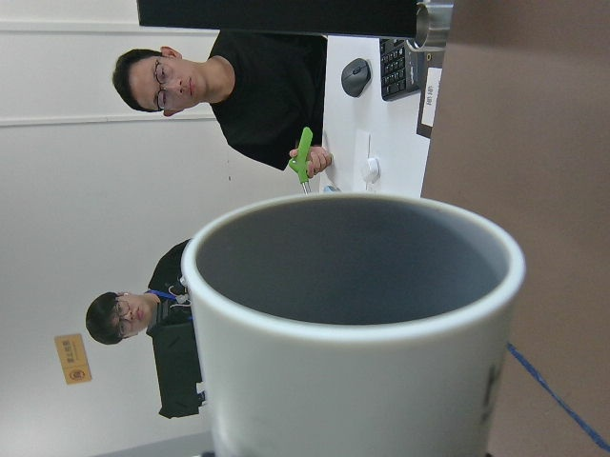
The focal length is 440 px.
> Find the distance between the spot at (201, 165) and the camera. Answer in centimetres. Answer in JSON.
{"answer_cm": 247.5}
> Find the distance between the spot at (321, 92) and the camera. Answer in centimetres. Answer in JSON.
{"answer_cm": 136.3}
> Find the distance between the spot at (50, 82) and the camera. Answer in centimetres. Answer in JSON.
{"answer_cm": 209.8}
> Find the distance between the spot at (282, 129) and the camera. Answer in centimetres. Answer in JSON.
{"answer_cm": 140.8}
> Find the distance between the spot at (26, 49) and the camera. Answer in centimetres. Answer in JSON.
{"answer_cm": 201.8}
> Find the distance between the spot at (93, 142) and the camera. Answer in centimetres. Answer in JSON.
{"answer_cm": 226.2}
